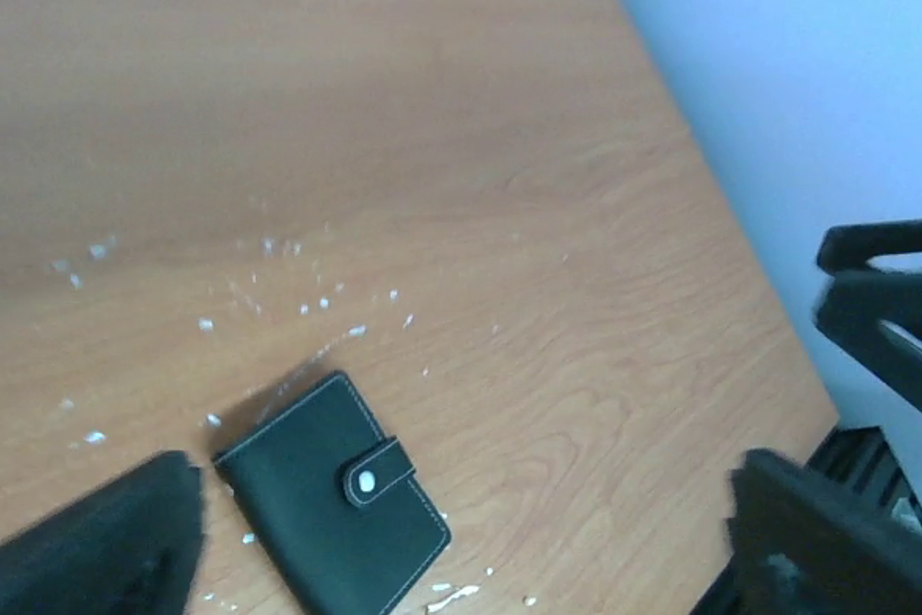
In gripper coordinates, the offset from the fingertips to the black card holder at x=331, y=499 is 6 cm left, 15 cm down and 14 cm forward.
